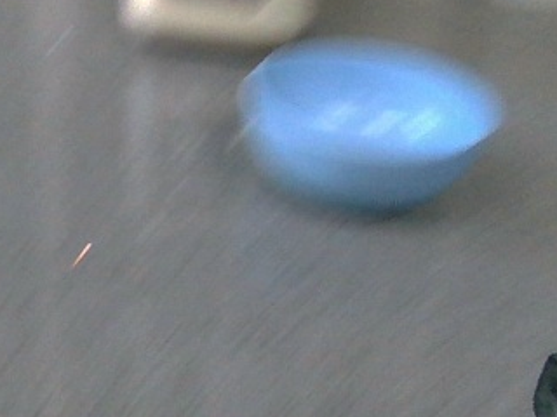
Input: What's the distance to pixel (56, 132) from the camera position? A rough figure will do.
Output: 41cm
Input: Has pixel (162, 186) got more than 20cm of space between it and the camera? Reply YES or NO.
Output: YES
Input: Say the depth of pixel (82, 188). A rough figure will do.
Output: 37cm
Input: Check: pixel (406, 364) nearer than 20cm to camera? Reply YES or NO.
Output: NO
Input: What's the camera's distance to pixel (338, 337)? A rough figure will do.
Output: 30cm
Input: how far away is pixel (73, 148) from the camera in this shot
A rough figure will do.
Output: 40cm
